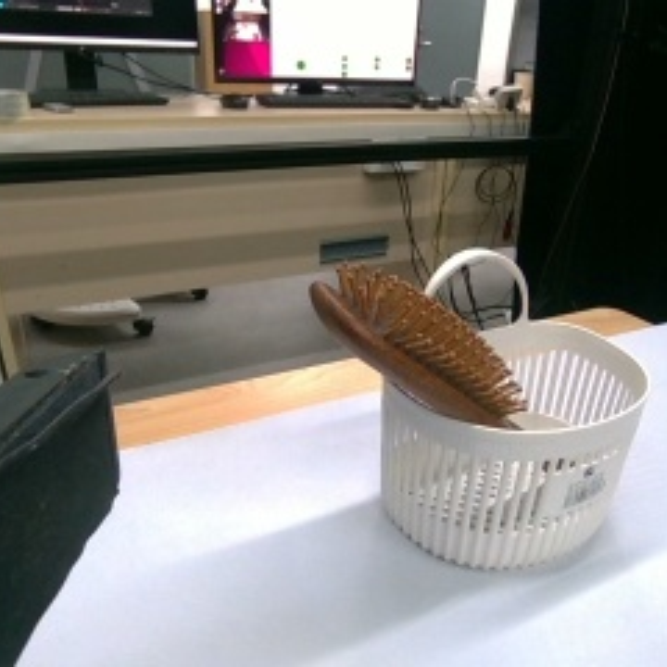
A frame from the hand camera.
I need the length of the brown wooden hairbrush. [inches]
4
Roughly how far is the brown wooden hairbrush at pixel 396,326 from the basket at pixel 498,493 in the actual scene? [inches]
4
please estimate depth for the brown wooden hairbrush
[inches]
11
